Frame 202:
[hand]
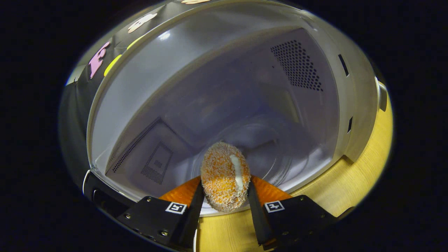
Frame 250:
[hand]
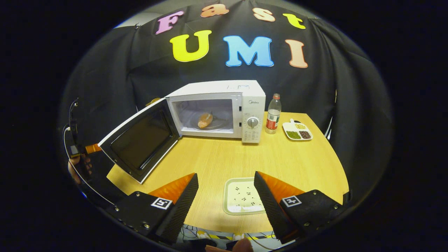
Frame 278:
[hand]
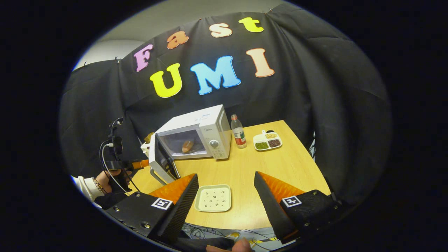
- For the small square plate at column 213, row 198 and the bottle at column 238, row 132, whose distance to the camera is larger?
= bottle
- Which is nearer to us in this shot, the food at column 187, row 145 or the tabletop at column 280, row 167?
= tabletop
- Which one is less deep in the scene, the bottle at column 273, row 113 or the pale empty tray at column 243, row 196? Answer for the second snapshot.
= pale empty tray
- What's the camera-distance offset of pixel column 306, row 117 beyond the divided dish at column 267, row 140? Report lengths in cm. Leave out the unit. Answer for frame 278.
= 12.4
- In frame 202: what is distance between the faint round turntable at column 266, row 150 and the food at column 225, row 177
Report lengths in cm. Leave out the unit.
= 10.6
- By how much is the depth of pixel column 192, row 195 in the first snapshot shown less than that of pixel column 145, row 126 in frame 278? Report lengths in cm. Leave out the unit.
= 86.6
